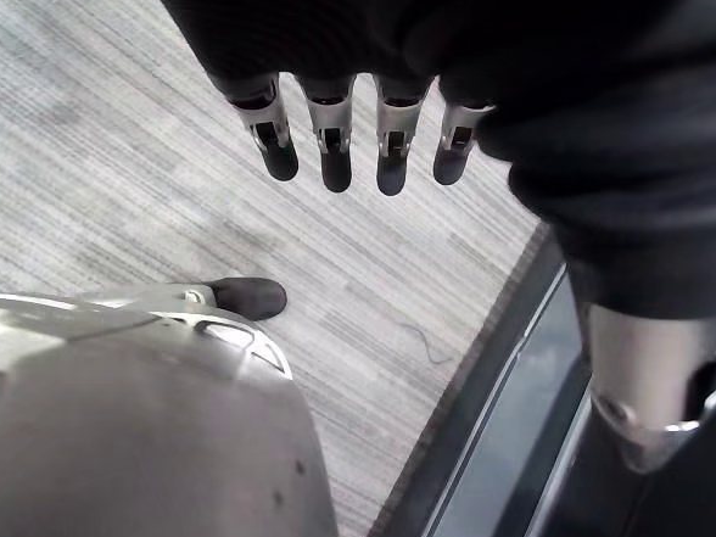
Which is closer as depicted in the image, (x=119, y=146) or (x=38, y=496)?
(x=38, y=496)

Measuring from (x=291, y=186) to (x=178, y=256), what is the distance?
18.8 cm

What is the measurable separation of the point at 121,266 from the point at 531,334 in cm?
57.8

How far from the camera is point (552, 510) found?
0.52m

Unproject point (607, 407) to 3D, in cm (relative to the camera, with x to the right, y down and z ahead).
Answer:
(5.8, 3.2, 8.3)

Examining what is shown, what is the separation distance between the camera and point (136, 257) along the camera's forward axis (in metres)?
0.52

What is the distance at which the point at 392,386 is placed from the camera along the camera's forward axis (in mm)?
601

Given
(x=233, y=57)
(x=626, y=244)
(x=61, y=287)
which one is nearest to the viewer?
(x=626, y=244)

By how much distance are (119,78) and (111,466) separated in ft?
1.92

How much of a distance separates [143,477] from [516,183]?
0.11 metres

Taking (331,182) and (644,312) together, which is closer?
(644,312)

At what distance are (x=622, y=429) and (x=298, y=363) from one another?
522 millimetres

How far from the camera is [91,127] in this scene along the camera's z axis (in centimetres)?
51.1

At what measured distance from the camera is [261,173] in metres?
0.56

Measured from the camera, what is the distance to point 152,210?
20.71 inches

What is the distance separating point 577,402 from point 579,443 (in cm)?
5.9

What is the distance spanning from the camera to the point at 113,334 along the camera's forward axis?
14.5cm

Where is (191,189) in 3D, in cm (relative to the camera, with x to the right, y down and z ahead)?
(-23.2, -11.1, 53.7)

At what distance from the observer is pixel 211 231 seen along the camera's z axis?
54.3 cm

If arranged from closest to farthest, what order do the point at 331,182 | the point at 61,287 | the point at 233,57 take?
the point at 233,57 < the point at 331,182 < the point at 61,287

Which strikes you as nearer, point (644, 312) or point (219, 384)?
point (644, 312)

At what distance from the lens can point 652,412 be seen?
0.245 ft

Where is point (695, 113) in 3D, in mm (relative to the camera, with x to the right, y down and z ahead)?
(43, -19, 45)
